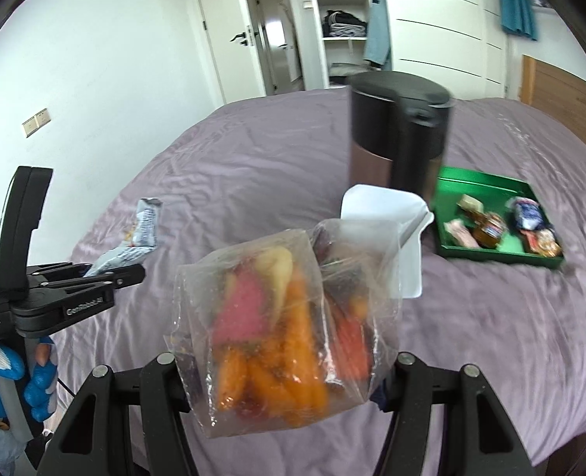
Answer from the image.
From the camera, the spot at pixel x=161, y=129 is more distant than the spot at pixel x=102, y=299 by 50.6 inches.
From the viewpoint of this photo, the spot at pixel x=272, y=137 is 24.4 inches away.
Seen from the camera, the spot at pixel x=147, y=337 lies at a depth of 9.8 inches.
The estimated depth of the spot at pixel x=224, y=89 from the camera is 74.5 inches.
Between the spot at pixel x=182, y=78 and the spot at pixel x=160, y=288, the one more in the foreground is the spot at pixel x=160, y=288.
Measured in 3D, the distance from the spot at pixel x=160, y=288 to the spot at pixel x=161, y=129 is 62.3 inches.
